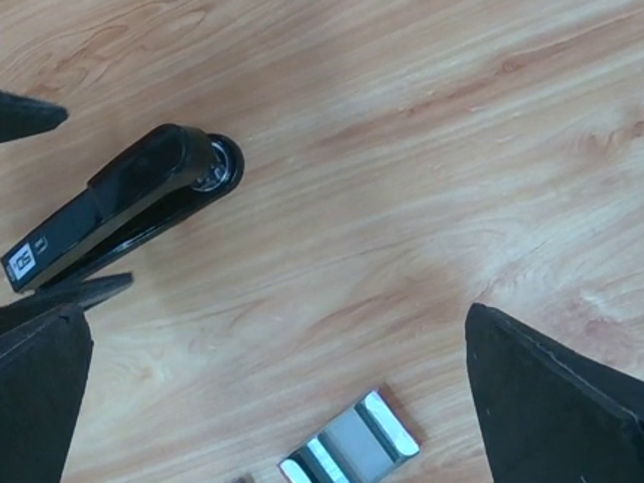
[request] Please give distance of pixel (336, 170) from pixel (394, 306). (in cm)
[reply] 8.1
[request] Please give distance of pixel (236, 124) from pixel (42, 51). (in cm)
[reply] 14.4
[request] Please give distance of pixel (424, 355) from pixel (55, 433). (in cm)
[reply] 24.5
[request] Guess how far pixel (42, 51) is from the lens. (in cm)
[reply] 40.0
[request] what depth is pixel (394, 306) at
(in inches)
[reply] 13.7
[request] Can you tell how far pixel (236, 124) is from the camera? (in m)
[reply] 0.372
